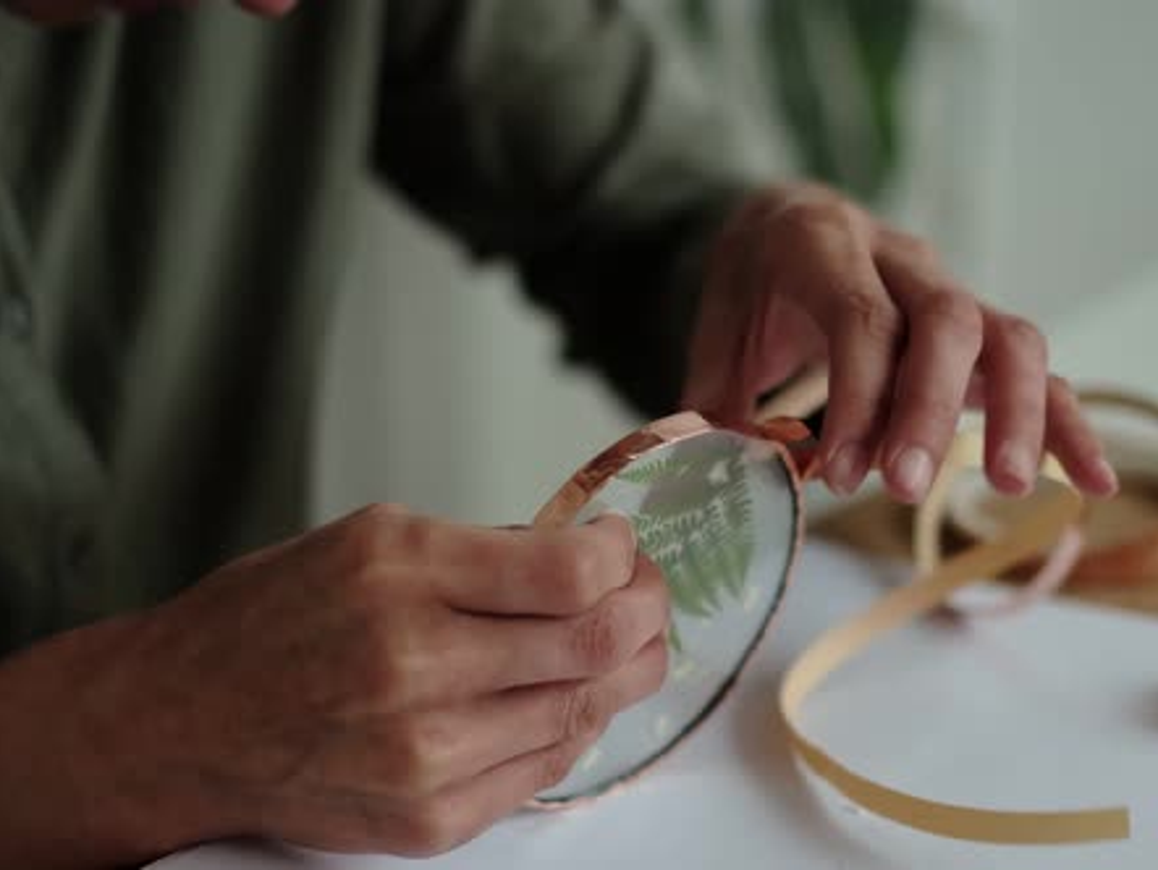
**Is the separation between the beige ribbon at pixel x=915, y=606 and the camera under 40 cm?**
nope

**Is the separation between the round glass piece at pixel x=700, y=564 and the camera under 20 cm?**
nope

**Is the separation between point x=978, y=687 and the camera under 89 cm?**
yep

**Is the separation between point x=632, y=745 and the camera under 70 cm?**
yep

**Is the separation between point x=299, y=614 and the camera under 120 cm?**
yep

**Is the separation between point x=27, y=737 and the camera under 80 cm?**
yep

